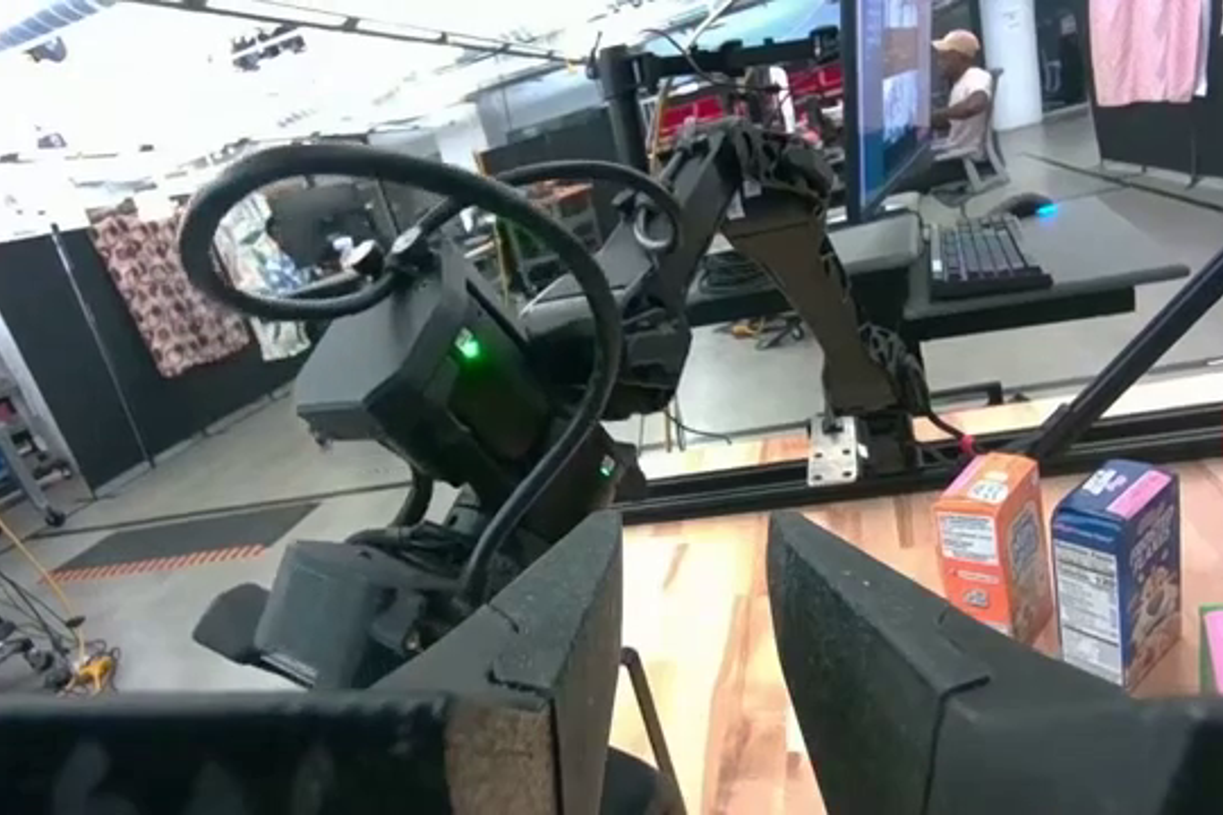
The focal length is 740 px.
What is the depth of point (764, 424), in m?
3.231
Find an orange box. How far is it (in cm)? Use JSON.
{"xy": [988, 508], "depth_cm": 46.4}
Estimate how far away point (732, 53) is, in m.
1.197
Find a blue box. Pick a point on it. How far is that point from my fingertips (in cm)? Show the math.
Where the fingertips would meet: pixel (697, 542), depth: about 11.0 cm
Blue box: pixel (1117, 517), depth: about 41.9 cm
Ahead = object depth - fingertip depth = 41.9 - 11.0 = 30.9 cm
Right of the fingertips: about 27.1 cm
Down from the fingertips: about 4.0 cm
Straight-line distance = sqrt(ahead^2 + right^2 + down^2) = sqrt(30.9^2 + 27.1^2 + 4.0^2) = 41.3 cm
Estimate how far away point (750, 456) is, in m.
0.889
